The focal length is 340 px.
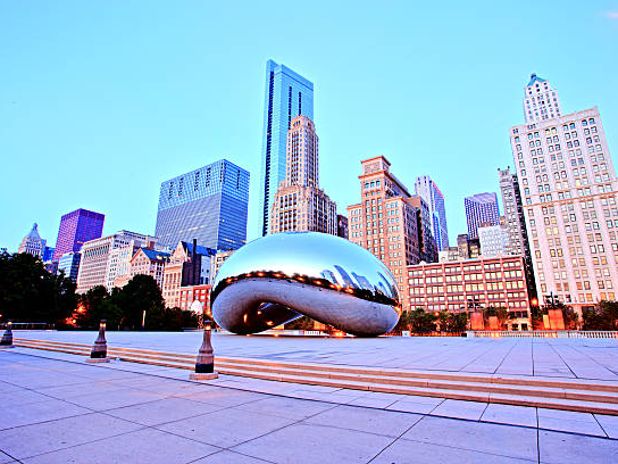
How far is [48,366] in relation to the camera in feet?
35.0

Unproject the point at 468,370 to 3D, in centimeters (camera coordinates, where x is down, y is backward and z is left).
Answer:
(337, -820, -387)

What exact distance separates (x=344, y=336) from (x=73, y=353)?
20.0 m

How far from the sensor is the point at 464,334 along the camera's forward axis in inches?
1536

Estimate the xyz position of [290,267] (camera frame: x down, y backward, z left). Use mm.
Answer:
(2072, -19094, 1082)

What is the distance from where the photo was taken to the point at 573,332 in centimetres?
3135

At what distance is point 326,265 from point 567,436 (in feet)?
48.7

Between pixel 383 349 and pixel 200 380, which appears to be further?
pixel 383 349

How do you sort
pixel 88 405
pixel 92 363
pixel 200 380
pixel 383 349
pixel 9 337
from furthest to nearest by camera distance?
1. pixel 9 337
2. pixel 383 349
3. pixel 92 363
4. pixel 200 380
5. pixel 88 405

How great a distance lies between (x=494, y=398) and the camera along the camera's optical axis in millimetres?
6156

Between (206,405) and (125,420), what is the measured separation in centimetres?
141

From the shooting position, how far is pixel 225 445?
13.2 feet

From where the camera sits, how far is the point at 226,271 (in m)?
21.2

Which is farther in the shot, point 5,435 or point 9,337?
point 9,337

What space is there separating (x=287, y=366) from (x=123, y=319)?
216ft

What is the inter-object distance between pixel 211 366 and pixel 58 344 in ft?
42.6

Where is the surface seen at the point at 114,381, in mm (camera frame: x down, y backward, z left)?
(3682, -8190, 4787)

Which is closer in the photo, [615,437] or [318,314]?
[615,437]

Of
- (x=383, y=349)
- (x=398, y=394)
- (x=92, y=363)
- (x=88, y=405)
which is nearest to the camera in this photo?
(x=88, y=405)

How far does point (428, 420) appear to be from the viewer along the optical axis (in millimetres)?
5147

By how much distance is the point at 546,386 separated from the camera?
6454 mm

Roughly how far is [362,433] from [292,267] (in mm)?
14708

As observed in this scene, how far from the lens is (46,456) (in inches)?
141
